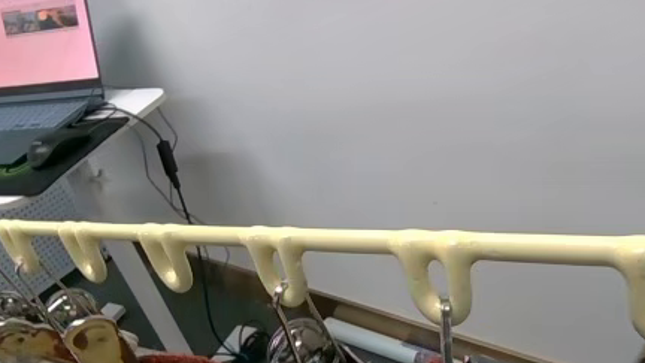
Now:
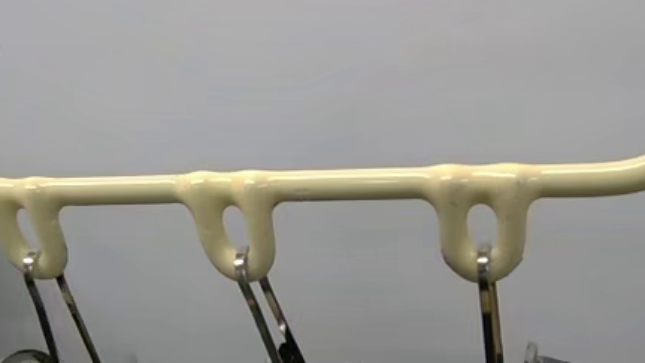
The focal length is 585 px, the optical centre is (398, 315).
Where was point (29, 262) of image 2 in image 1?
moved
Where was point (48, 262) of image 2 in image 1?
moved
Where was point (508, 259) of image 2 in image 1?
moved
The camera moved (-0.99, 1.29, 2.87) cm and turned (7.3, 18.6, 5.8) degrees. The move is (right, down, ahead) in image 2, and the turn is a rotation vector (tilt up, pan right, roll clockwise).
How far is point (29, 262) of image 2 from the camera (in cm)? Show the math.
Same point in image 1: it moved, so can't triangulate
Depth ≈ 13.8 cm
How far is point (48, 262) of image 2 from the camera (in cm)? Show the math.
Same point in image 1: it moved, so can't triangulate
Depth ≈ 13.6 cm
